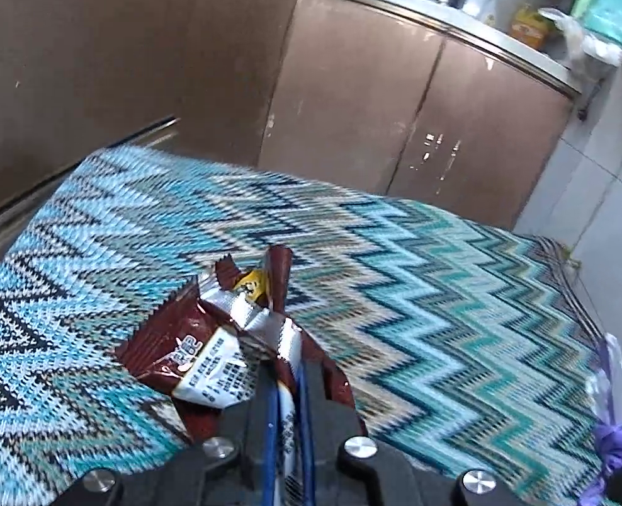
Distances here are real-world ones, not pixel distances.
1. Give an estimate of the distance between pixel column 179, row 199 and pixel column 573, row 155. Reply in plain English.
Close to 108.4 cm.
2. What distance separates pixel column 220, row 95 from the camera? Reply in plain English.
79.4 cm from the camera.
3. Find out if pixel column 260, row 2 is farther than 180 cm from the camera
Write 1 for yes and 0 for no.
0
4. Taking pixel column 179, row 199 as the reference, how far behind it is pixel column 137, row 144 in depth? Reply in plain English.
I'd say 20.9 cm.
